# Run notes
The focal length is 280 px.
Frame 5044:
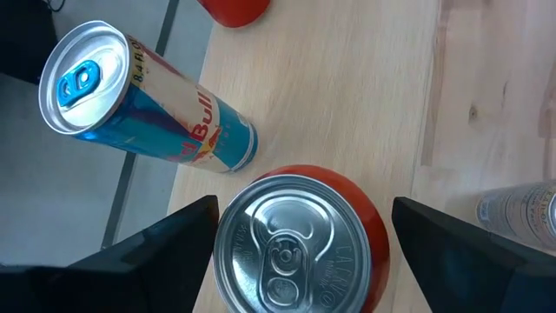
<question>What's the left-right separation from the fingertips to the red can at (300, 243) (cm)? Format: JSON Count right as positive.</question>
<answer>{"right_cm": -0.4}</answer>
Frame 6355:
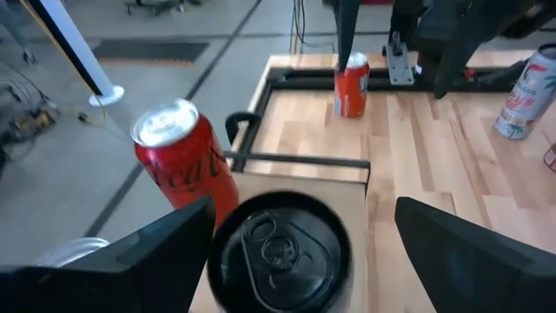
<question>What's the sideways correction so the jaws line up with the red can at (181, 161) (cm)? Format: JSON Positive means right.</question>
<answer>{"right_cm": -8.6}</answer>
